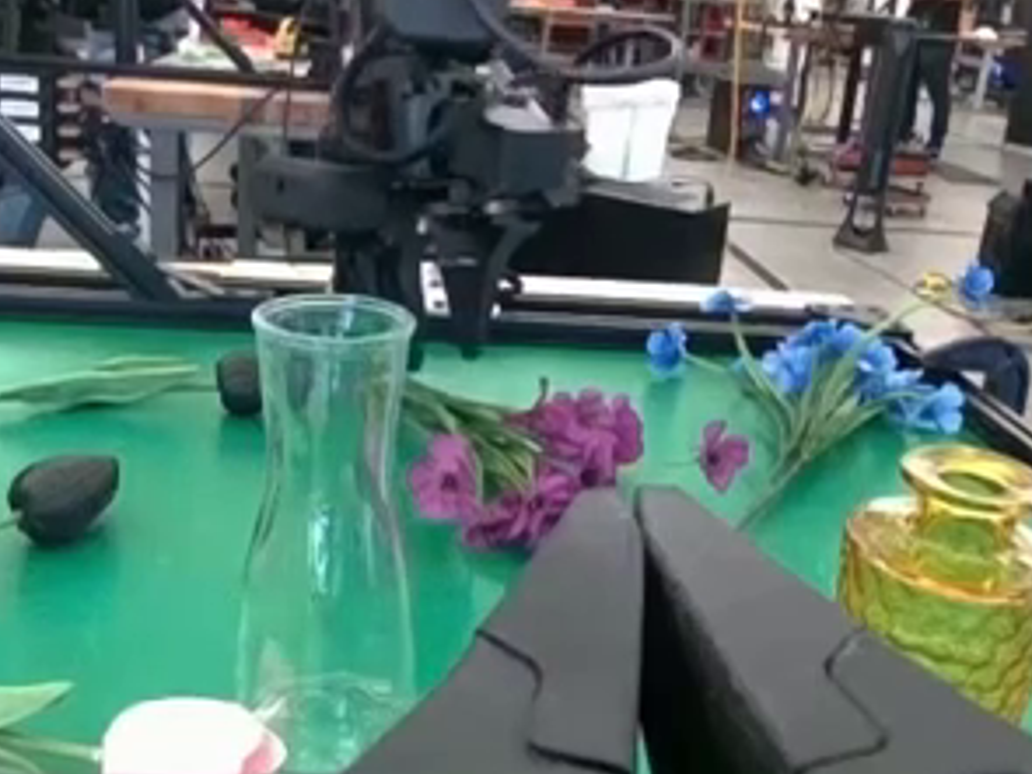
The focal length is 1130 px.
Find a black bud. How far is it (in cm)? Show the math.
Location: (64, 488)
Edge pixels: (62, 457), (62, 544)
Size in pixels = 544 - 457 = 87 px
Actual size ≈ 3.6 cm
Distance from the camera = focal length × actual size / size in pixels = 1130 × 3.6 / 87 = 46.8 cm
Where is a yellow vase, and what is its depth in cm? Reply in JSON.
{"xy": [960, 586], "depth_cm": 35.1}
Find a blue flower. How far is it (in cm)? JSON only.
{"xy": [669, 344], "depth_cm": 71.0}
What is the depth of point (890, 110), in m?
4.630
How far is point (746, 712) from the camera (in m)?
0.066
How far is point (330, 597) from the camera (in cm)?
33.2
